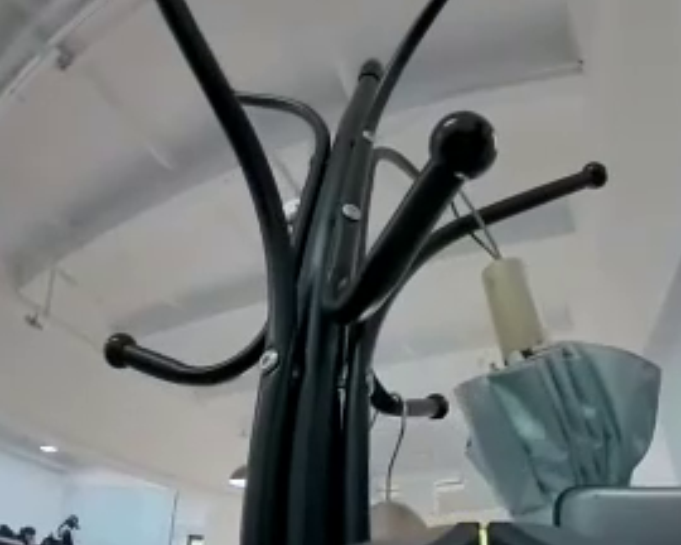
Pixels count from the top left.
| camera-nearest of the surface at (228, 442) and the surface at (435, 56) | the surface at (435, 56) |
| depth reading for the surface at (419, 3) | 1.92 m |
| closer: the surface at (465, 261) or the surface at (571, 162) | the surface at (571, 162) |
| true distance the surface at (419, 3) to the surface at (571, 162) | 1.46 m |
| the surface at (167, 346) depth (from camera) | 4.65 m |
